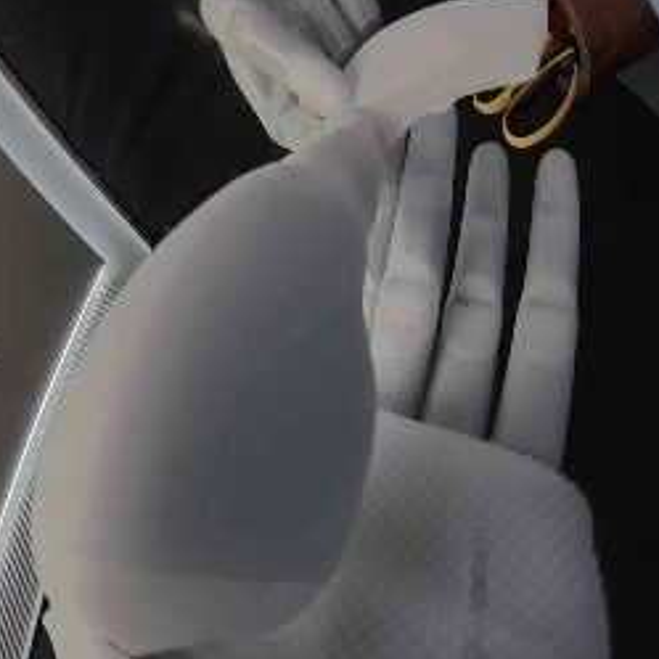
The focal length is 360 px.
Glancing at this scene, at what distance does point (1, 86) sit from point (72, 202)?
525mm

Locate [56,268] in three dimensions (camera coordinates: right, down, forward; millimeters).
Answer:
(-1064, -141, 1135)

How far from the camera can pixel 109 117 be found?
43.39 inches

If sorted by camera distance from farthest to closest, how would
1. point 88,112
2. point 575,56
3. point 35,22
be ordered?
point 88,112
point 35,22
point 575,56

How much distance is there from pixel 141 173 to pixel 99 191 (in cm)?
23.0

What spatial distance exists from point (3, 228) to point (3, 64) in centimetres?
57.7

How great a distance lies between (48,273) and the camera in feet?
3.617

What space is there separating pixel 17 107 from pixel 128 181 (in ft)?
1.864

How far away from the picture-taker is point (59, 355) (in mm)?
1115

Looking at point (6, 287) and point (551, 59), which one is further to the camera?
point (6, 287)

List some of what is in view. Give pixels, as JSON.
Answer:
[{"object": "scissors", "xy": [538, 93]}, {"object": "holder", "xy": [594, 25]}, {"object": "mask", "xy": [438, 62]}]

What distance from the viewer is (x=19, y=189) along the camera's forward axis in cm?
99.7

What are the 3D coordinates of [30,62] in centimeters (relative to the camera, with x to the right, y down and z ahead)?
(-116.7, -77.8, 89.1)

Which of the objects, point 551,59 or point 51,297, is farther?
point 51,297

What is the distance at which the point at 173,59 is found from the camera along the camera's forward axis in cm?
96.3

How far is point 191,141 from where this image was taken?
1.197m

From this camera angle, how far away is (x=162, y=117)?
1119 millimetres

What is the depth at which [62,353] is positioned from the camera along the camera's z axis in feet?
3.697
